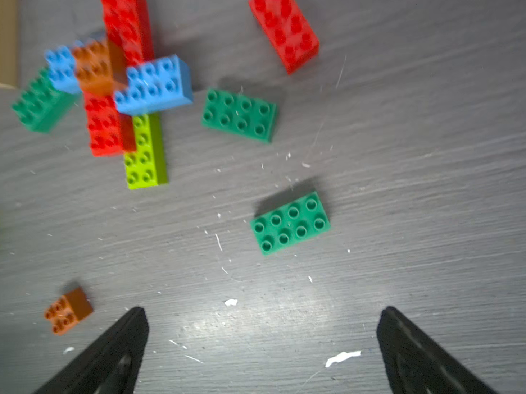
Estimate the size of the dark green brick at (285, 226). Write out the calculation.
Real size ≈ 6.3 cm
Edge pixels: (256, 239), (324, 209)
Size in pixels = √((324 - 256)² + (239 - 209)²) = 74 px
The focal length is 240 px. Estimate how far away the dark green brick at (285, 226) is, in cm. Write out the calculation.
Depth = focal length · real size / size in pixels = 240 · 6.3 / 74 = 20.4 cm
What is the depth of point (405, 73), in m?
0.20
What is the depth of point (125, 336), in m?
0.08
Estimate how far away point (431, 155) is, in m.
0.19
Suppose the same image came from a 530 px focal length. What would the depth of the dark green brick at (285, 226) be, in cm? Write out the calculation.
Depth = focal length · real size / size in pixels = 530 · 6.3 / 74 = 45.1 cm
